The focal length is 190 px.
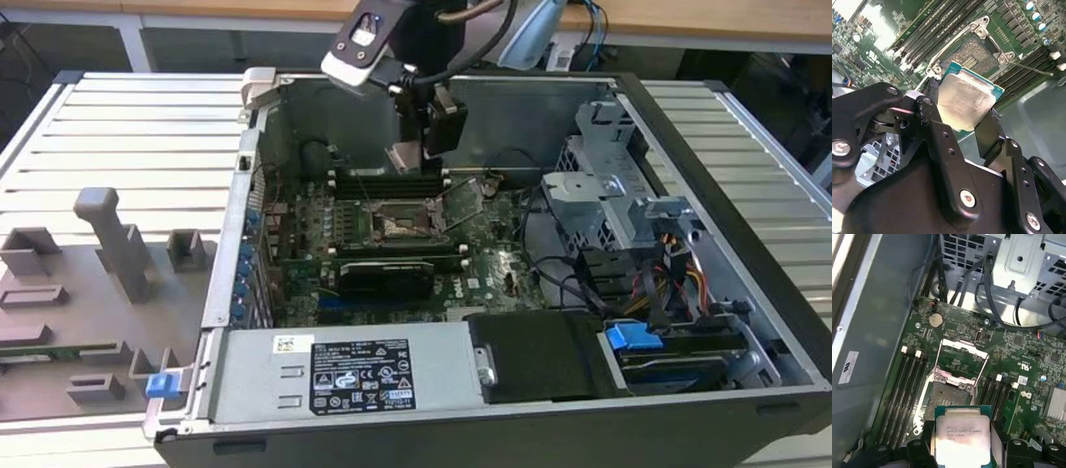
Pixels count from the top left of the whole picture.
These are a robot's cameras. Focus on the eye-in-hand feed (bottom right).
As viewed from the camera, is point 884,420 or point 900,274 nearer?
point 900,274

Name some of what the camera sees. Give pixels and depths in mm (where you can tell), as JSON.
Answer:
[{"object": "cpu", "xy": [960, 431], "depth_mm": 151}, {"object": "board", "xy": [1031, 380], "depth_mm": 273}, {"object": "cover", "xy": [963, 345]}]

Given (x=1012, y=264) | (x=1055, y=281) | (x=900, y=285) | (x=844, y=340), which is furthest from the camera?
(x=1055, y=281)

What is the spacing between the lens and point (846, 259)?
0.455ft

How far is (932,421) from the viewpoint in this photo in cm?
15.1

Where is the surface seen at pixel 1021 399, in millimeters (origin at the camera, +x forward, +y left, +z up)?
(272, -103, -69)

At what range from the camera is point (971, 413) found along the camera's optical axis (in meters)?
0.16

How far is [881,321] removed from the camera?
0.683ft

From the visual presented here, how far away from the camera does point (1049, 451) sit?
0.330ft

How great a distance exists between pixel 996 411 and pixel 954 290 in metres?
0.19

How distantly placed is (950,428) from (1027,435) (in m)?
0.15

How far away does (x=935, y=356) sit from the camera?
0.28 m

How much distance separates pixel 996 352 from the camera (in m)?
0.28

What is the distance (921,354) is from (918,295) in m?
0.09

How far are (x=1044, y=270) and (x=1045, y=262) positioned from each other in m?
0.02

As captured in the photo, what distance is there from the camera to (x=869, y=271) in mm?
142

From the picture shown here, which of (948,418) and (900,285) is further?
(900,285)

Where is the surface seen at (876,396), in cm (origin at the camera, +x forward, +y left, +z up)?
(26.3, 9.9, -6.2)
